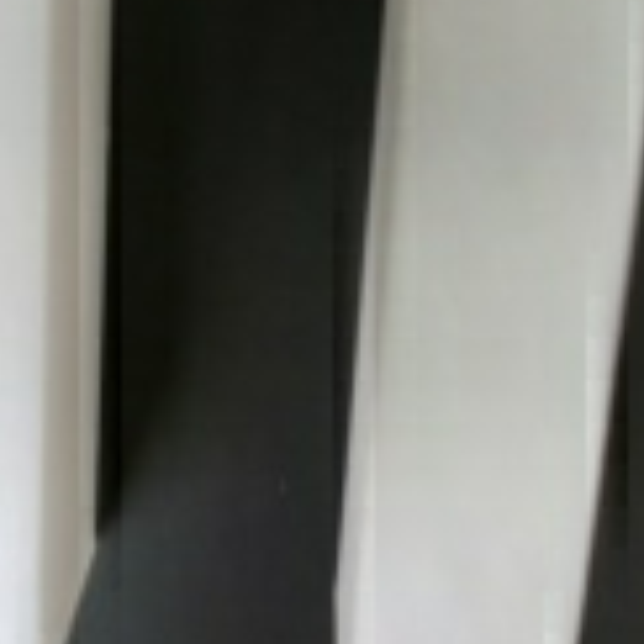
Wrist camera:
> Please report the distance between the lens and pixel (245,187). In centimetres, please. Digits only.
13.6
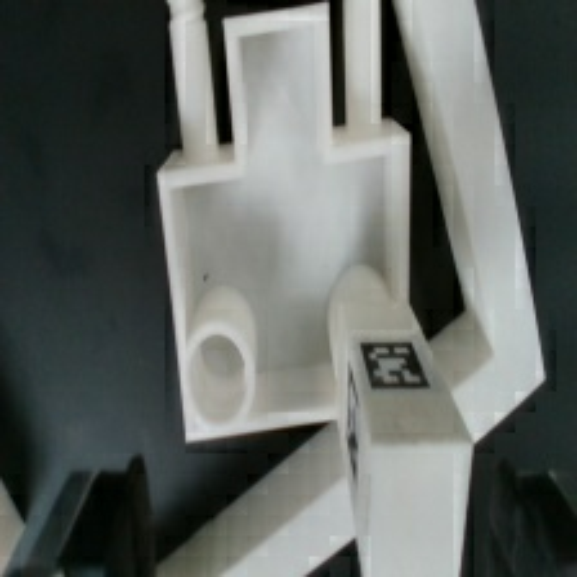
> Please report the distance between the lens and pixel (524,264). In centimetres, please. Digits only.
17.6
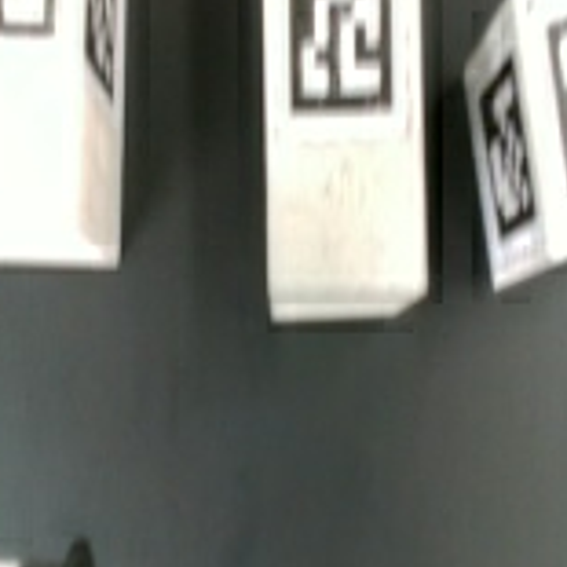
> Please report the distance between the lens and pixel (107,521). In centimetres, please. Digits only.
13.7
